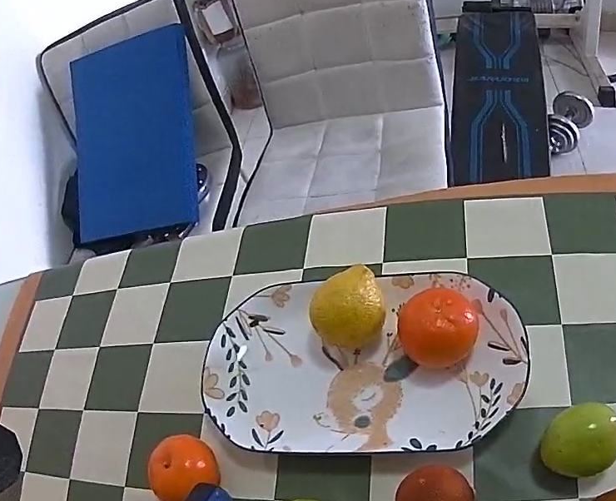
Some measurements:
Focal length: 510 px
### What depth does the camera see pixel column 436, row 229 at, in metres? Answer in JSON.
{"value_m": 0.489}

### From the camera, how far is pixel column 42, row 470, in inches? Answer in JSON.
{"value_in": 18.4}

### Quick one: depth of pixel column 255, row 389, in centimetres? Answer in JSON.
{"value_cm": 43.2}

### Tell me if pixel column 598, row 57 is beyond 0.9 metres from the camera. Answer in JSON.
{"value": true}

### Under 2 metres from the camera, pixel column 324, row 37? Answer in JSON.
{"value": true}

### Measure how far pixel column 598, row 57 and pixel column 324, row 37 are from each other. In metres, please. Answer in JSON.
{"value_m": 1.369}

